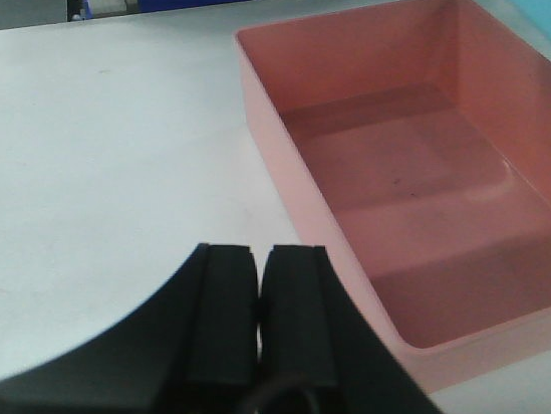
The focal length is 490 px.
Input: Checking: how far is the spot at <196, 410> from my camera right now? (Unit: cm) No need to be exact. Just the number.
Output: 7
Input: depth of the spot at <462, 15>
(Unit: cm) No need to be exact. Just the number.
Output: 46
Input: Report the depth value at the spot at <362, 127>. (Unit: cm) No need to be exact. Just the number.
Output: 49
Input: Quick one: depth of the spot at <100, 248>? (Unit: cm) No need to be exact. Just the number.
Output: 39
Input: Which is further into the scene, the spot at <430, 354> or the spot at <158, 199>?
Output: spot at <158, 199>
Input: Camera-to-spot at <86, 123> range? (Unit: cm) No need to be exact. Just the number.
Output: 48
